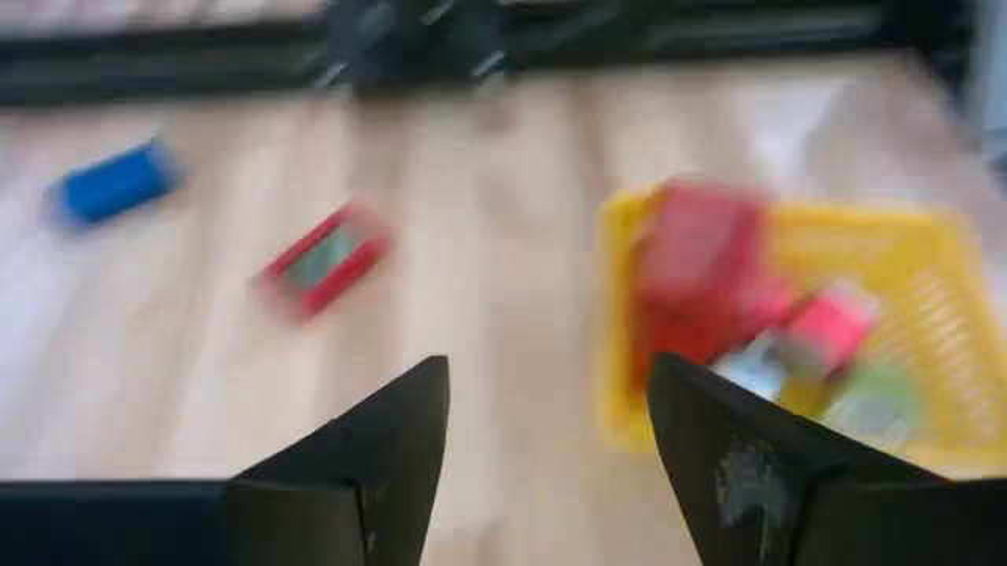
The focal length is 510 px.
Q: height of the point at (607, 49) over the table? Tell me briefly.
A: The point at (607, 49) is 16 millimetres above the table.
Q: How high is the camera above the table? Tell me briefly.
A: The lens's height over the table is 239 millimetres.
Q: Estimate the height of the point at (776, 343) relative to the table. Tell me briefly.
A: The point at (776, 343) is 29 millimetres above the table.
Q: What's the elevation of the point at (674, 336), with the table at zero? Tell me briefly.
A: Relative to the table, the height of the point at (674, 336) is 51 millimetres.
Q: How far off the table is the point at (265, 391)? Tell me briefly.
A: The point at (265, 391) is 0 millimetres above the table.
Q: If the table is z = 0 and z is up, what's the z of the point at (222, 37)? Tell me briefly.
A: Relative to the table, the height of the point at (222, 37) is 18 millimetres.
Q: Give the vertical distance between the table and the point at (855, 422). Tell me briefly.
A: The point at (855, 422) is 38 millimetres above the table.
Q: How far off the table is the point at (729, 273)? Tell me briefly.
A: The point at (729, 273) is 77 millimetres above the table.
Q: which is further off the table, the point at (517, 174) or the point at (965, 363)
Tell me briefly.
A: Of the point at (517, 174) and the point at (965, 363), the point at (965, 363) is higher.
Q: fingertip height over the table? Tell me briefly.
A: The fingertips are 135 millimetres off the table.
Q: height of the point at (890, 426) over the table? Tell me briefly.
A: Relative to the table, the height of the point at (890, 426) is 39 millimetres.
